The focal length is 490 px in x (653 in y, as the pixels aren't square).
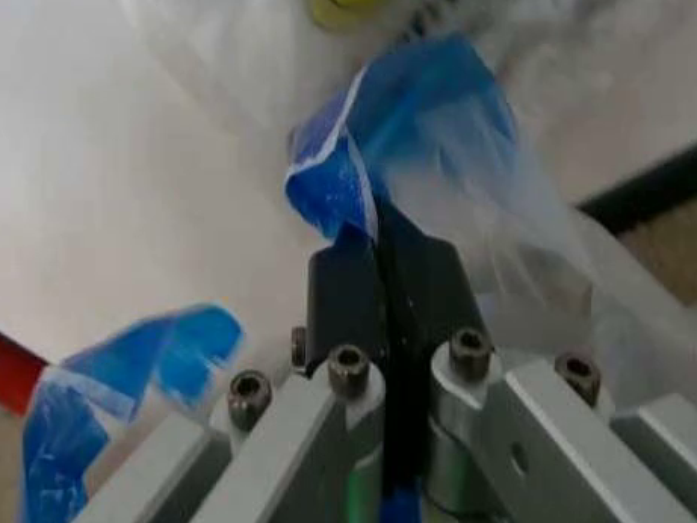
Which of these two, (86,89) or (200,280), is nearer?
(86,89)

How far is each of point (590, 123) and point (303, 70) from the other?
265 mm

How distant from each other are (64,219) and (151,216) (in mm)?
120

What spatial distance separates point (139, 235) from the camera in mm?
583

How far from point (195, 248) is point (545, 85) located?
411 mm

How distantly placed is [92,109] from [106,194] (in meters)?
0.094

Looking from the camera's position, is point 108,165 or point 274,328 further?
point 274,328

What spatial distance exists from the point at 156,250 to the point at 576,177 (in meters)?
0.474

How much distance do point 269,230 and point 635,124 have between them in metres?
0.368

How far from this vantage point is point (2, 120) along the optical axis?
489 mm

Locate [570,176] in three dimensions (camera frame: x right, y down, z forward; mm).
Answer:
(211, -62, 477)

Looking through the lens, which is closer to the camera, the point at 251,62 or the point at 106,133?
the point at 251,62

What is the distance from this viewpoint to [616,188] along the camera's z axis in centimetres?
48.3

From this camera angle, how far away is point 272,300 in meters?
0.639

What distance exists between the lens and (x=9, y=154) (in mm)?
519

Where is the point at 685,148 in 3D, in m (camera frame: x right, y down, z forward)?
(0.302, -0.076, 0.451)

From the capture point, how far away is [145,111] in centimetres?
46.8

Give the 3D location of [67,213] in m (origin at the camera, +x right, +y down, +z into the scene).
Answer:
(-0.340, -0.043, 0.570)

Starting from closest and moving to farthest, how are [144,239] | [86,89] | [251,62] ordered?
[251,62] → [86,89] → [144,239]

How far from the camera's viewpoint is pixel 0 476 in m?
1.536

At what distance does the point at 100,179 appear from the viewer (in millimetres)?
530

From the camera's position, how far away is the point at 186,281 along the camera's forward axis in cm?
63.1

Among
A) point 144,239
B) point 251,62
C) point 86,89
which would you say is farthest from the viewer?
point 144,239
